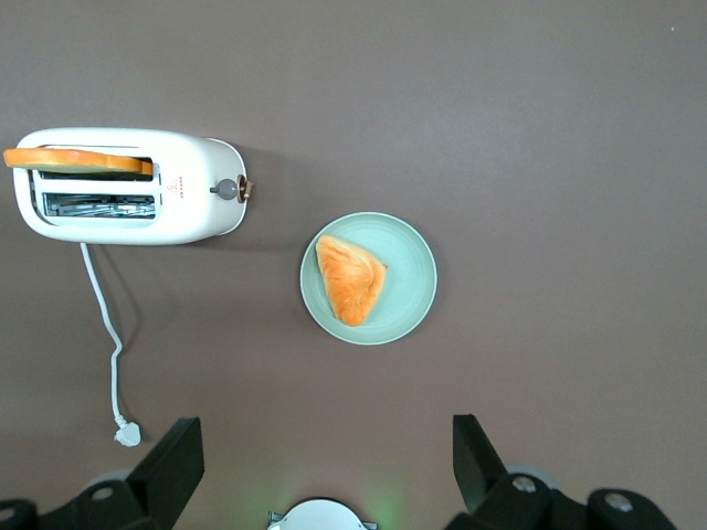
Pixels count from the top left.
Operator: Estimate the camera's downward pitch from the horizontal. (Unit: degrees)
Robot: 80 deg.
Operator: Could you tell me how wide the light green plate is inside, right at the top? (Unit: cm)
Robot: 18.1 cm.
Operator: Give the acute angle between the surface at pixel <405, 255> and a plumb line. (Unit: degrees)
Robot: 86 deg.
